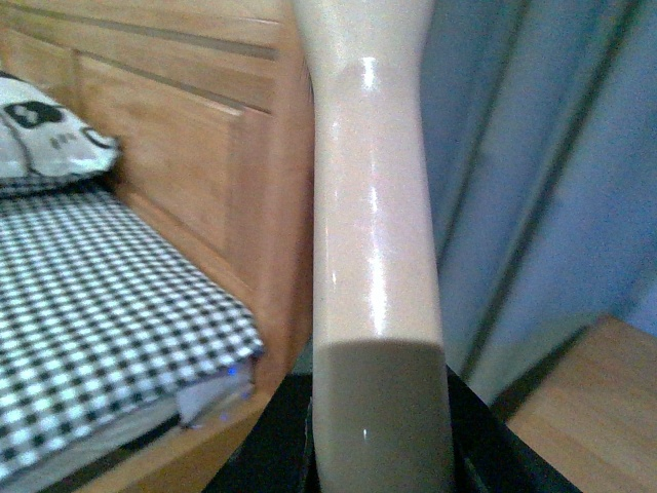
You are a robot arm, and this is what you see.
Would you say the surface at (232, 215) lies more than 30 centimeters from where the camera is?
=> yes
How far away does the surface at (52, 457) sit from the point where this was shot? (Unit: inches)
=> 14.1 inches
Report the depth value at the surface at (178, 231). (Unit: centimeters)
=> 62.3 centimeters
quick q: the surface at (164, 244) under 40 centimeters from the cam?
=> no
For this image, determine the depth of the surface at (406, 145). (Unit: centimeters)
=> 8.3 centimeters
